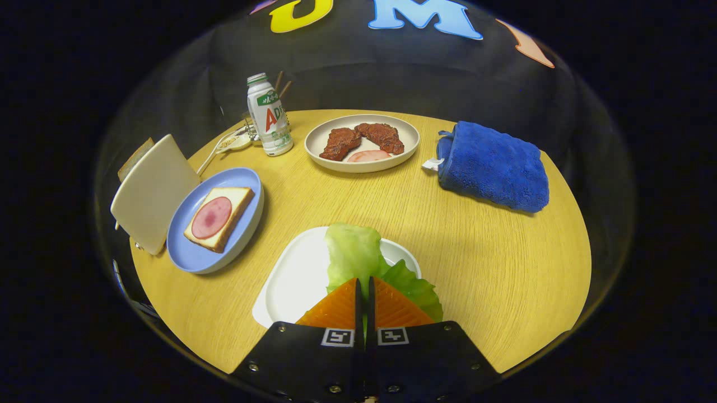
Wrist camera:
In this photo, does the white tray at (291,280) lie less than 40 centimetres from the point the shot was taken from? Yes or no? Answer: Yes.
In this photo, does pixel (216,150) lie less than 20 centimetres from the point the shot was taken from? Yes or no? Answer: No.
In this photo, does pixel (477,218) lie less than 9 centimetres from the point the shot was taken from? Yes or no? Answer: No.
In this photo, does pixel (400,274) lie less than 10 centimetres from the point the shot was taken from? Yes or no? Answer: No.
